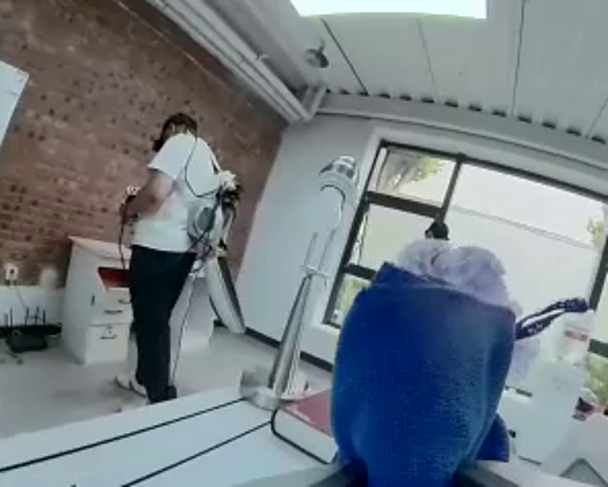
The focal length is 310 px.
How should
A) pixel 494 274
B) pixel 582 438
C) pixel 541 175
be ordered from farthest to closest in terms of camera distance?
pixel 541 175, pixel 582 438, pixel 494 274

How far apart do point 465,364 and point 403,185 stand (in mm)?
3533

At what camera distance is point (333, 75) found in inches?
129.49

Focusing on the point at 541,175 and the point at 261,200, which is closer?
the point at 541,175

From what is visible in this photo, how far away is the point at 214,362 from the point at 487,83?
11.114ft

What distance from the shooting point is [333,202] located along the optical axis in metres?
0.42

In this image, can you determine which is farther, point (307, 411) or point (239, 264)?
point (239, 264)

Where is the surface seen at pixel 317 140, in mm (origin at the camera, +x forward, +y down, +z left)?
(3739, -1204, -123)

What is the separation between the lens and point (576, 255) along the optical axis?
7.418 feet

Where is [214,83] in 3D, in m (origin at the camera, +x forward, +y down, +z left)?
(3.067, -1.538, 0.907)

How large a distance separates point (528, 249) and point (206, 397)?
3113 millimetres

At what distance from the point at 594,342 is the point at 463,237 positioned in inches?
68.88

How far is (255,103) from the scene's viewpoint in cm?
351.9

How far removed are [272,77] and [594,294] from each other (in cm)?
378.5

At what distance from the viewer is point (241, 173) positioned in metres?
3.62

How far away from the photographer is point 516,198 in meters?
2.70

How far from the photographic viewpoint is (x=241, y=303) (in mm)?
3796

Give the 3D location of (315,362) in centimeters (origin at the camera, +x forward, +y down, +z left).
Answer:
(315.8, 124.3, -7.6)

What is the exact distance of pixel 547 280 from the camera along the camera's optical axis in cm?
236.4

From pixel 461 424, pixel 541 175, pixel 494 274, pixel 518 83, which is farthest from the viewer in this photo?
pixel 541 175

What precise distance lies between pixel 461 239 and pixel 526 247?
686mm

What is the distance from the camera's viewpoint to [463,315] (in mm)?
88
